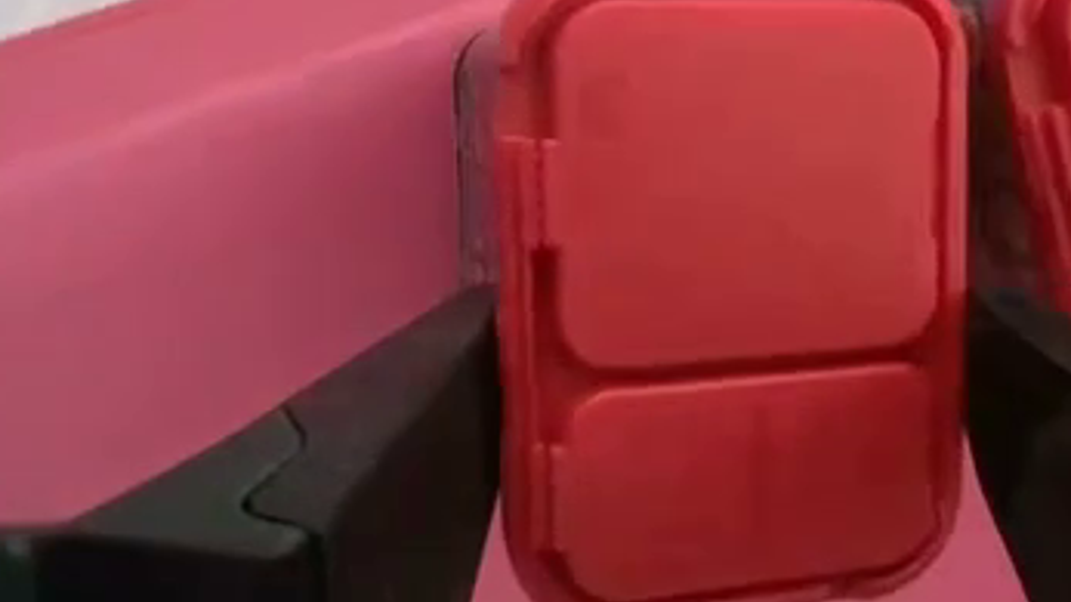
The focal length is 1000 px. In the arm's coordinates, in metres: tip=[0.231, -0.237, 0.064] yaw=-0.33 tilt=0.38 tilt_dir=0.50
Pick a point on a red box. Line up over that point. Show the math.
Red box: pixel (729, 325)
Spot straight below the gripper: (747, 334)
Error right in the image ≈ -0.005 m
Error up in the image ≈ 0.002 m
Image right, in the arm's axes = (cos(yaw), sin(yaw)) = (cos(-0.33), sin(-0.33)) = (0.946, -0.324)
Image up, in the arm's axes = (-sin(yaw), cos(yaw)) = (0.324, 0.946)
Move = error right × image right + error up × image up = -0.005 × (0.946, -0.324) + 0.002 × (0.324, 0.946) = (-0.004, 0.004) m
Goal = tip + move = (0.231, -0.237) + (-0.004, 0.004) = (0.227, -0.233) m
Length of the move = √((-0.004)² + 0.004²) = 0.006 m
Lined up already (within 0.02 m)? 0.006 < 0.02, so yes
